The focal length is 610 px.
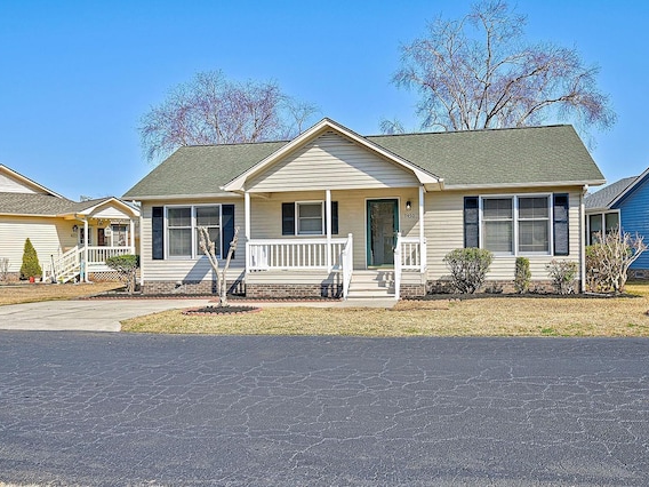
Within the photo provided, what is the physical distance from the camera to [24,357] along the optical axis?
28.9ft

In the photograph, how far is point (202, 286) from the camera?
1875 centimetres

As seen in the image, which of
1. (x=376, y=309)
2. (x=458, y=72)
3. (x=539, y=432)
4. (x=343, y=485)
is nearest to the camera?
(x=343, y=485)

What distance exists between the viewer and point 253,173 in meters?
16.8

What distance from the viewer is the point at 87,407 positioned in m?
6.02

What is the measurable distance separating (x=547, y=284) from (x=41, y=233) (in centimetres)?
2366

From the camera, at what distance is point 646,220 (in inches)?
914

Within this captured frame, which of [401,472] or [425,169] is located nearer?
[401,472]

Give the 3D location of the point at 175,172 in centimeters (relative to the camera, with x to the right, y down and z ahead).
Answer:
(-492, -236, 2029)

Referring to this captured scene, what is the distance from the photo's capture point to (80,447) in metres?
4.83

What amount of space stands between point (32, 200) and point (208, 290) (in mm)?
17493

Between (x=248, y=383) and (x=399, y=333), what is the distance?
13.2 feet

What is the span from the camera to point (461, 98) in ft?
118

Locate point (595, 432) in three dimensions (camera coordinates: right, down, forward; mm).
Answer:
(2173, 1514, 4886)

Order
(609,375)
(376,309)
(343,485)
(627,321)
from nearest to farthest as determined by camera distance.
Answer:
(343,485) < (609,375) < (627,321) < (376,309)

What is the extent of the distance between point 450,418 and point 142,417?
2.78 metres

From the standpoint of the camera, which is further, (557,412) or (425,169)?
(425,169)

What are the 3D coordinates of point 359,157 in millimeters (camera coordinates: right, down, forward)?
(945, -2337, 16600)

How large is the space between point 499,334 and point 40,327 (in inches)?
342

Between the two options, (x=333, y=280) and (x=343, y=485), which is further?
(x=333, y=280)

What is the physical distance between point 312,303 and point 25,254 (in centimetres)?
1910

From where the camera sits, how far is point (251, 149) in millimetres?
21905

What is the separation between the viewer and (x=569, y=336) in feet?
31.5
